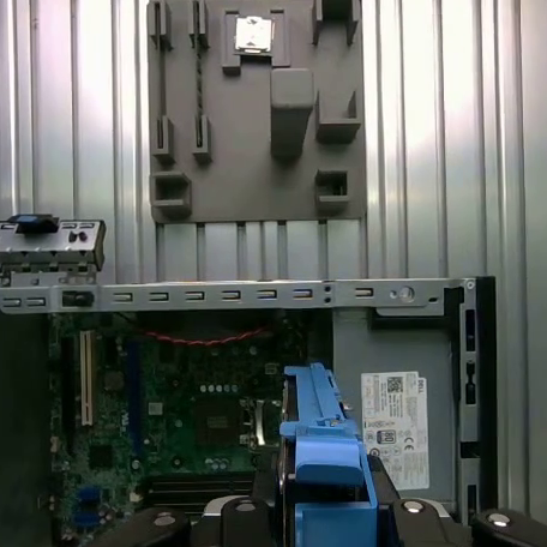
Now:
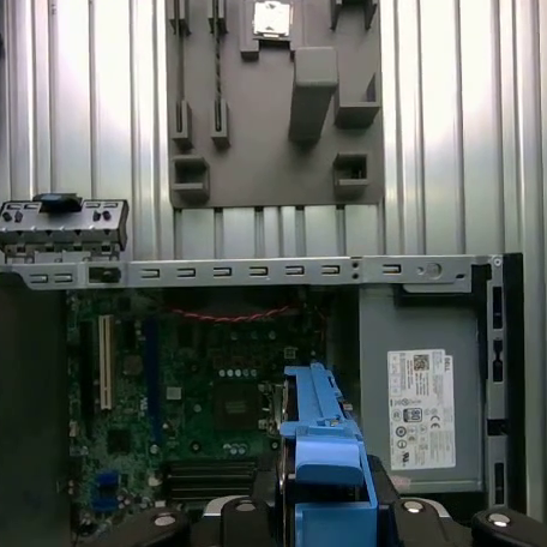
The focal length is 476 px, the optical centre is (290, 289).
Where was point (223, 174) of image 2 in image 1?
[205, 189]
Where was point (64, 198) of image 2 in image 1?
[40, 219]
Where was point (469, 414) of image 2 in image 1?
[443, 436]
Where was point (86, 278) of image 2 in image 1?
[59, 302]
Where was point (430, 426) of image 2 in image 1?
[403, 448]
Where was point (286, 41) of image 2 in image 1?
[267, 56]
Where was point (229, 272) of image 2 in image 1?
[202, 296]
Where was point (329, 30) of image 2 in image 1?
[311, 45]
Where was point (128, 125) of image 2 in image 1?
[111, 138]
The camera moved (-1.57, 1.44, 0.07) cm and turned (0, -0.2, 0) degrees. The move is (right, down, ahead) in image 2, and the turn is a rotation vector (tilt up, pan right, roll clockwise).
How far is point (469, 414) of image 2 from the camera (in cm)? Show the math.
Same point in image 1: (443, 436)
Lens distortion: small
Without the rotation = (443, 436) rotated by (0, 0.2, 0) degrees = (445, 436)
Parallax in x = 445 - 469 = -24 px
Pixels from centre = 445 - 290 = 155 px
Depth = (focal length · move right - pixels from centre · move ahead) / parallax = (476 · (-1.57) - 155 · 0.07) / (-24) = (-747.32 - 10.85) / (-24) = -758.17 / (-24) = 31.6 cm
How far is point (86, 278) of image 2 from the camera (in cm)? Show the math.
Same point in image 1: (59, 302)
Lens distortion: small
Without the rotation = (59, 302) rotated by (0, 0.2, 0) degrees = (61, 302)
Parallax in x = 61 - 86 = -25 px
Pixels from centre = 61 - 290 = -229 px
Depth = (focal length · move right - pixels from centre · move ahead) / parallax = (476 · (-1.57) - (-229) · 0.07) / (-25) = (-747.32 - (-16.03)) / (-25) = -731.29 / (-25) = 29.3 cm
